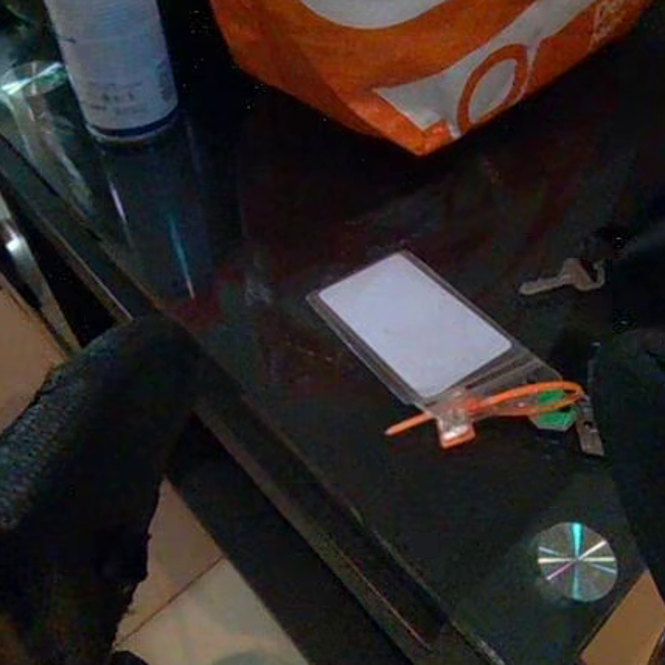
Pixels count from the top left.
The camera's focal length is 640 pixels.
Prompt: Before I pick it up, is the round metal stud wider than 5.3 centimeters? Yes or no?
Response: No

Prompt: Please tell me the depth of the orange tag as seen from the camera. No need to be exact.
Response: Roughly 26 centimeters

